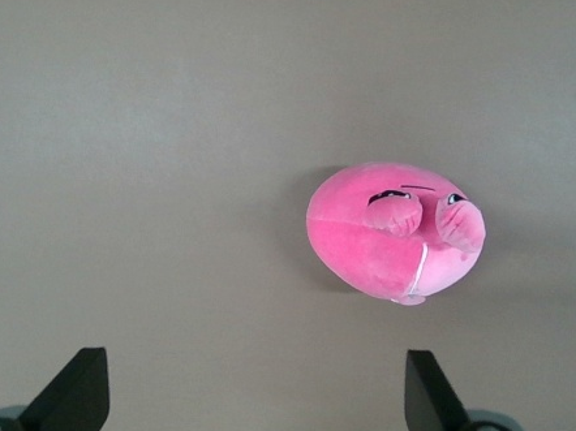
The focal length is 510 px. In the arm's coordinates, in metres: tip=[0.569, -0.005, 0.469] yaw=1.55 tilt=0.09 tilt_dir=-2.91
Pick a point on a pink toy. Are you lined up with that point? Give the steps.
Pink toy: pixel (392, 228)
Going straight down, the gripper lands at: (289, 237)
Error right in the image ≈ 0.094 m
Error up in the image ≈ 0.026 m
Image right, in the arm's axes = (cos(yaw), sin(yaw)) = (cos(1.55), sin(1.55)) = (0.021, 1.000)
Image up, in the arm's axes = (-sin(yaw), cos(yaw)) = (-1.000, 0.021)
Move = error right × image right + error up × image up = 0.094 × (0.021, 1.000) + 0.026 × (-1.000, 0.021) = (-0.024, 0.095) m
Goal = tip + move = (0.569, -0.005) + (-0.024, 0.095) = (0.545, 0.090) m
Distance to move = √((-0.024)² + 0.095²) = 0.098 m
Lined up (within 0.02 m)? 0.098 ≥ 0.02, so no
